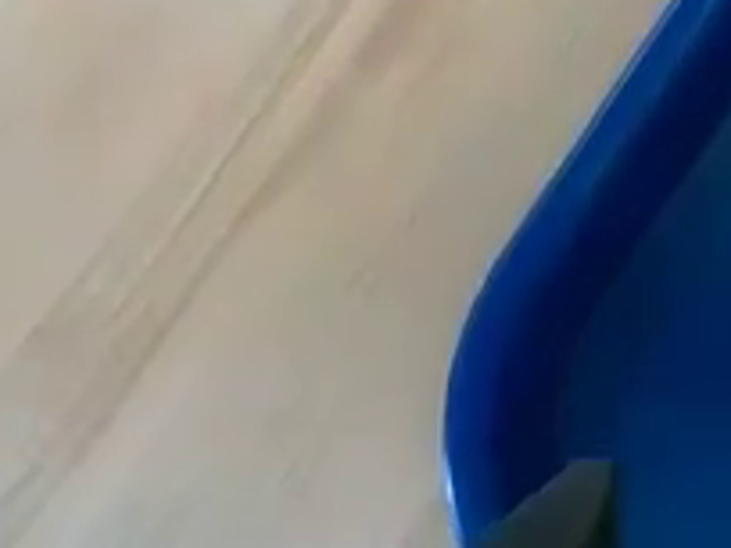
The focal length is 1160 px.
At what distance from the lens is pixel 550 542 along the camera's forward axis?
0.085 m

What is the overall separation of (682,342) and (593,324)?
0.79 inches

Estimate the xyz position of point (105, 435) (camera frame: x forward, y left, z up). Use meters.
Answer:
(0.271, 0.053, -0.035)

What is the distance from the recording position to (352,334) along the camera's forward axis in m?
0.262

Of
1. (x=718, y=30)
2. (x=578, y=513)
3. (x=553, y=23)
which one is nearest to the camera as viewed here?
(x=578, y=513)

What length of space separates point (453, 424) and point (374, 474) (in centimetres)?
2.5

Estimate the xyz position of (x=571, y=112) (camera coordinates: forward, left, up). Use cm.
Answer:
(25.4, -4.5, 3.6)

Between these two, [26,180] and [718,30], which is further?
[26,180]

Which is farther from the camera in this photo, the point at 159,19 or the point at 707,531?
the point at 159,19

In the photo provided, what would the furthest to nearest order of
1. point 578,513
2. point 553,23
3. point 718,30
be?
1. point 553,23
2. point 718,30
3. point 578,513

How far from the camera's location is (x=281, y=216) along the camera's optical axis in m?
0.264

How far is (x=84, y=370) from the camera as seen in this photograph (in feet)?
0.891

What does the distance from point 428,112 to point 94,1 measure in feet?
0.241

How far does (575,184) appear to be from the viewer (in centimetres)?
23.5

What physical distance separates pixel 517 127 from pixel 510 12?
0.025 meters

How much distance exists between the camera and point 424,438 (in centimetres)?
25.9

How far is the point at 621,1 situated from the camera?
25.2cm

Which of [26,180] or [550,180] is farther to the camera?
[26,180]

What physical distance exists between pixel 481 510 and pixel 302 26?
0.110 metres

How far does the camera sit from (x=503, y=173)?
0.256 metres

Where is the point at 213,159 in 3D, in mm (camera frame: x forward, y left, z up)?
(267, 30, 24)

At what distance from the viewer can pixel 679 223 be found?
24.8cm

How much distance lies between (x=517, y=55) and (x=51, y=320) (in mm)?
114
